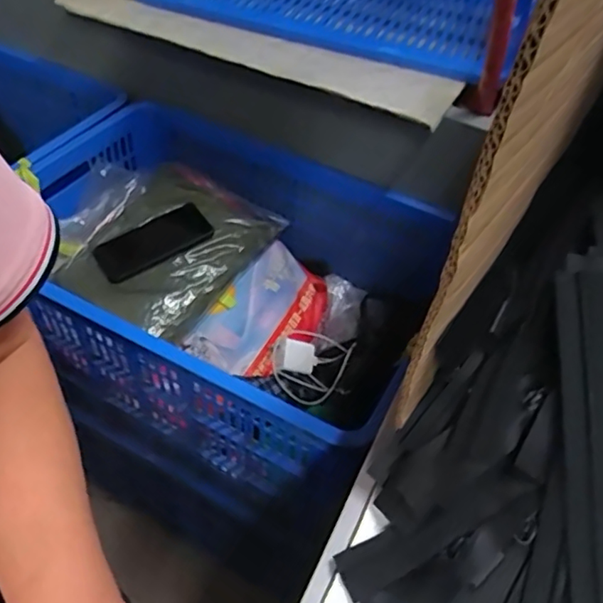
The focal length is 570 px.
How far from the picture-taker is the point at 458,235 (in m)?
0.251

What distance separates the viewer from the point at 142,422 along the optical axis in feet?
2.594

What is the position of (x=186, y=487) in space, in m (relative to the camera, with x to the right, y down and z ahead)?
(-0.171, 0.278, 0.849)

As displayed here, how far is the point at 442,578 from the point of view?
1.031 ft

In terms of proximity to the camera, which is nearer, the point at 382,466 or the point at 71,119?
the point at 382,466

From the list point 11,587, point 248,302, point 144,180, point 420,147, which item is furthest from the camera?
point 144,180

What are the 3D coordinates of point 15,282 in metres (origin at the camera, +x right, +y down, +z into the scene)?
(-0.160, -0.011, 0.319)

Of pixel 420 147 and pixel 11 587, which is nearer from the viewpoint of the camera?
pixel 11 587

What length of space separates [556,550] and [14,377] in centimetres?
33.5

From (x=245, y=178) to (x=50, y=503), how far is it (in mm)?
674

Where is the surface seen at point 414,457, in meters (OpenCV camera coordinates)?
(0.070, 0.097, 0.353)

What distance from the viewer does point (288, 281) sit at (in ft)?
2.960

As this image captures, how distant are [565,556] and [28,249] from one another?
34.2cm

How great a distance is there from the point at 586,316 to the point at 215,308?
2.013 ft

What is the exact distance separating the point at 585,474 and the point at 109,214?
2.522 feet

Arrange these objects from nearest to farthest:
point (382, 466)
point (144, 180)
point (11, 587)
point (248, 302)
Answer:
point (11, 587) < point (382, 466) < point (248, 302) < point (144, 180)

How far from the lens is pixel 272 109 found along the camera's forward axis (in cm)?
84.5

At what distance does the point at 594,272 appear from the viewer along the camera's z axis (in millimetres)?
339

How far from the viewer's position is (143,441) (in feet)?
2.706

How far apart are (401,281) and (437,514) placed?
0.596 metres

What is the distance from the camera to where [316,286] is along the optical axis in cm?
93.4

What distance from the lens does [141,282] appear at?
813 millimetres
